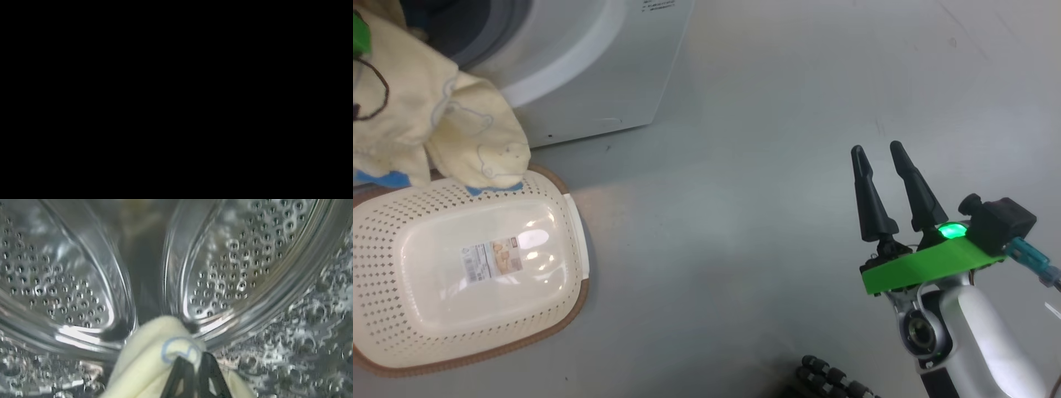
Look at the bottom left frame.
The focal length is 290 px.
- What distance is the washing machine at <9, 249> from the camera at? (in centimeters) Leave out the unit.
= 34
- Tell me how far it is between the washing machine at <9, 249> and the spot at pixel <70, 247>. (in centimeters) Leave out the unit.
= 7
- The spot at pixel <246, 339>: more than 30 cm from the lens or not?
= Yep
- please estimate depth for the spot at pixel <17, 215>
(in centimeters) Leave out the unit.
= 32
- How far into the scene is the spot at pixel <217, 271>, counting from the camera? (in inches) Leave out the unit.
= 15
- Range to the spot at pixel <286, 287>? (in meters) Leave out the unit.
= 0.38
